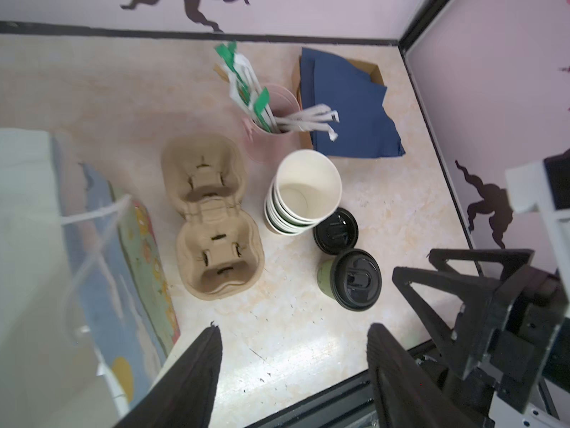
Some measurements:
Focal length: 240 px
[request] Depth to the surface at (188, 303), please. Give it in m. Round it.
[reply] Approx. 0.42 m.
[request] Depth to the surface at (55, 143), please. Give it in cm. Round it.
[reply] Approx. 18 cm.
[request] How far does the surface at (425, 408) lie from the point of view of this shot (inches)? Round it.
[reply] Approx. 2 in.
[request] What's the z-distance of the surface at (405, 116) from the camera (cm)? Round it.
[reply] Approx. 64 cm.
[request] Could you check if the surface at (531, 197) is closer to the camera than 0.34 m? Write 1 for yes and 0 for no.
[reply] 1
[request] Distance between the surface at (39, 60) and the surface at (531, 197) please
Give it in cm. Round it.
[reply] Approx. 71 cm.
